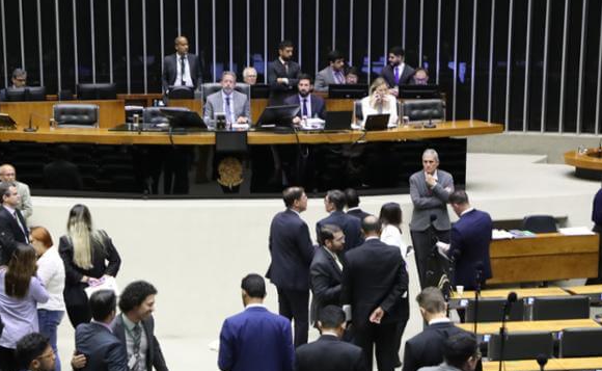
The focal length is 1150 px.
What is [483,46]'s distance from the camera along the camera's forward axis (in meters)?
16.8

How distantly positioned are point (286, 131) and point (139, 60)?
5.96 meters

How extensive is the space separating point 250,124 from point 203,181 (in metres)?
1.02

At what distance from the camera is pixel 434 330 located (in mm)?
5999

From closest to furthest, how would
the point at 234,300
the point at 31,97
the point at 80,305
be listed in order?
the point at 80,305
the point at 234,300
the point at 31,97

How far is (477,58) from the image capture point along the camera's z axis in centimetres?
1688

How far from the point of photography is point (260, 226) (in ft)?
35.7

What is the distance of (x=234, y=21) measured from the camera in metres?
17.1

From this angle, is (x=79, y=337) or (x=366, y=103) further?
(x=366, y=103)

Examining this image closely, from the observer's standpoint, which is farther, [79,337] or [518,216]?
[518,216]

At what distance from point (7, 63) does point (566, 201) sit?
830cm

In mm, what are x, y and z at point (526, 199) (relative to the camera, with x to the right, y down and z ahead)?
(2328, 143, 12036)

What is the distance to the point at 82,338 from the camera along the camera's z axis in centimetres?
586

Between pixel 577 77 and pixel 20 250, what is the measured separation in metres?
10.9

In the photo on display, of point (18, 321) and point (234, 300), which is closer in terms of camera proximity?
point (18, 321)

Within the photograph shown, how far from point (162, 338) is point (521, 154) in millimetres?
7740

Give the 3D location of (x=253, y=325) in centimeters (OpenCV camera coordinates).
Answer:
(-25, 76, 619)

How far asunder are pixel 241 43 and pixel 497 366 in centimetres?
1038

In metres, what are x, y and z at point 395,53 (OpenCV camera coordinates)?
(1.21, -1.68, 14.88)

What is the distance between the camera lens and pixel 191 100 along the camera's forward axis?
544 inches

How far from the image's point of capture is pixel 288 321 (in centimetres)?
630

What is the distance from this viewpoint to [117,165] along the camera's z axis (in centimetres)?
1165

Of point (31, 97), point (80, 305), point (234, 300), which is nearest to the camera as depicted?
point (80, 305)
